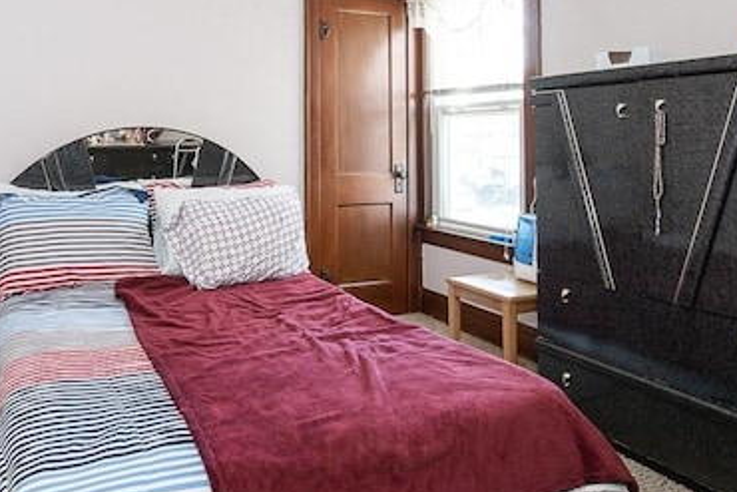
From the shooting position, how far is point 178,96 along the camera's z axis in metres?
3.15

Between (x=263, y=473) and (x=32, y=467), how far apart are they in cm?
46

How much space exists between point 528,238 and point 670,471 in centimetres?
115

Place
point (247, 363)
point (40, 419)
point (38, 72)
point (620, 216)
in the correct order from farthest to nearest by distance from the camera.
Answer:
point (38, 72) → point (620, 216) → point (247, 363) → point (40, 419)

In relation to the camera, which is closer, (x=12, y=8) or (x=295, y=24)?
(x=12, y=8)

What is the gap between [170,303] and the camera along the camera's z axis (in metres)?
2.16

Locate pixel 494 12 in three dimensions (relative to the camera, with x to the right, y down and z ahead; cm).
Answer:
(70, -133, 338)

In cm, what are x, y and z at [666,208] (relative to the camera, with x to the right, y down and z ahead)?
(98, -14, 216)

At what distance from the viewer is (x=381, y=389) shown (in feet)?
5.03

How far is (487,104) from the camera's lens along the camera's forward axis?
11.8 feet

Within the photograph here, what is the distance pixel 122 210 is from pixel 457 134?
2.20 m

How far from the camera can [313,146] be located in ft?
11.9

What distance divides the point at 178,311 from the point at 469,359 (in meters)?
1.00

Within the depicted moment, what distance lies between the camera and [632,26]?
8.97 feet

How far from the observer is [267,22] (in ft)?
11.2

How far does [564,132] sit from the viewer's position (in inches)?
96.9

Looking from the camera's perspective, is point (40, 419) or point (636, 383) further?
point (636, 383)

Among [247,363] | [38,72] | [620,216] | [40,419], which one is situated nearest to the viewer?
[40,419]

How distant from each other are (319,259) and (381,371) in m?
2.11

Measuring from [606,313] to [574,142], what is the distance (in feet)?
2.15

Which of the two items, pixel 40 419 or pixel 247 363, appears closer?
pixel 40 419

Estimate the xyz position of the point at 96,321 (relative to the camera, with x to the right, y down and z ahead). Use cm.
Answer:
(-93, 26, 196)

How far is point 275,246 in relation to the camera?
257 cm
